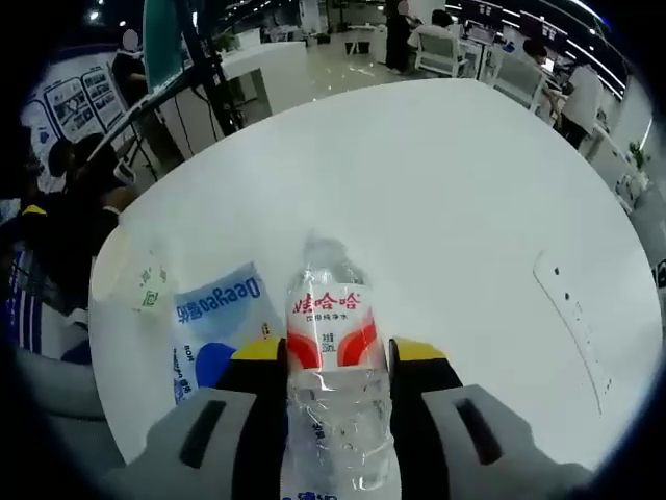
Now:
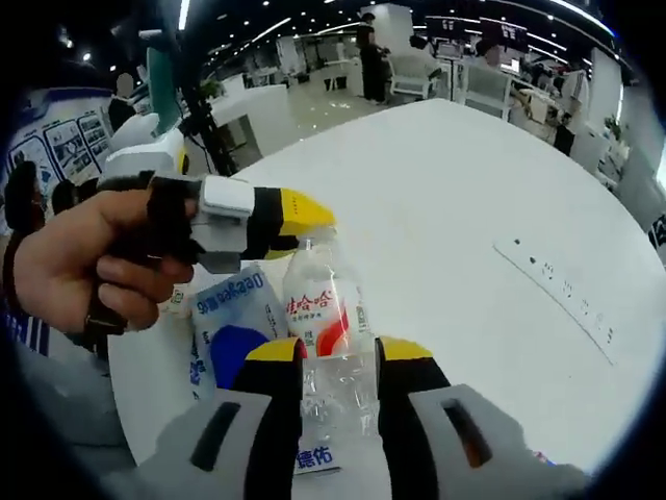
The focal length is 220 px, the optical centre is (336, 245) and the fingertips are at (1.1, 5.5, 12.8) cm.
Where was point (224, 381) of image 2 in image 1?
[209, 382]
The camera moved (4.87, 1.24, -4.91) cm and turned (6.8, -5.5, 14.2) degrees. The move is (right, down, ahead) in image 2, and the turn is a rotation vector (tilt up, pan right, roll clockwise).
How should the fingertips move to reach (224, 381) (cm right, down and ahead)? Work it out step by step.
Same point in image 1: (209, 382)
Lens distortion: too large to triangulate
Depth ~ 16.1 cm
Right of the camera ~ -10.8 cm
Down from the camera ~ 13.1 cm
From the fingertips = (right, down, depth) - fingertips = (-10.8, 13.1, 16.1) - (1.1, 5.5, 12.8) = (-11.9, 7.6, 3.3) cm
Between the fingers? no
